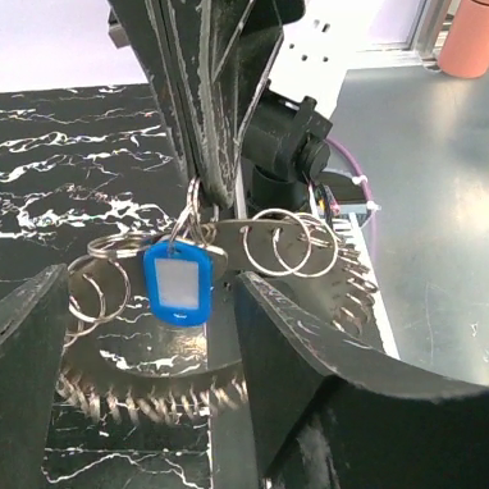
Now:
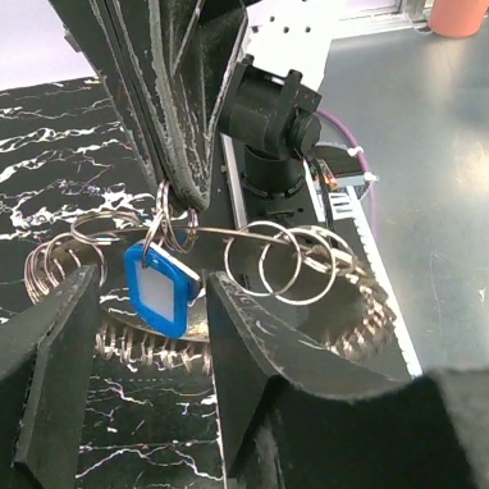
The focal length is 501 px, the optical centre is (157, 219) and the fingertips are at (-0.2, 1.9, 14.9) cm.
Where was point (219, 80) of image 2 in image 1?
[252, 90]
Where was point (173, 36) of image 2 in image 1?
[216, 46]
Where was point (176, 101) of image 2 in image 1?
[214, 106]
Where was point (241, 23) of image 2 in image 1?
[277, 40]
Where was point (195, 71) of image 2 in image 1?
[230, 80]
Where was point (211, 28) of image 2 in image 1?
[249, 42]
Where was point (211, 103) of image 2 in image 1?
[243, 110]
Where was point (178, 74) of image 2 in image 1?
[217, 82]
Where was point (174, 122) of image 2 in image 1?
[211, 125]
